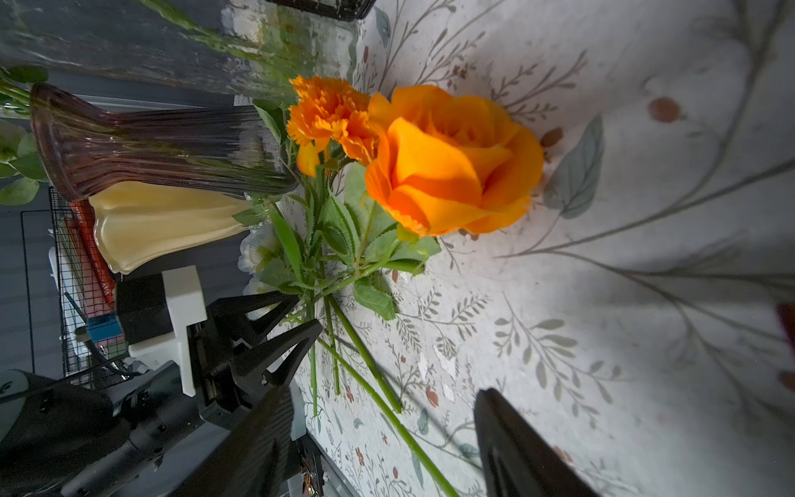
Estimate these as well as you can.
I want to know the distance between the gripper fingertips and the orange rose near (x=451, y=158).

7.9 cm

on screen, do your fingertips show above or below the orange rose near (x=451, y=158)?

below

